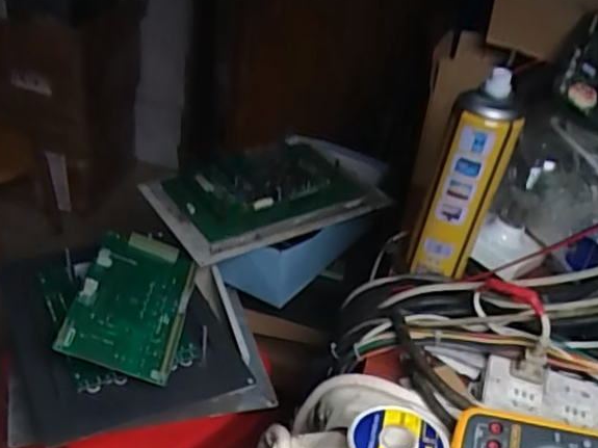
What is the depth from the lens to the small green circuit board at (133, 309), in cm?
73.1
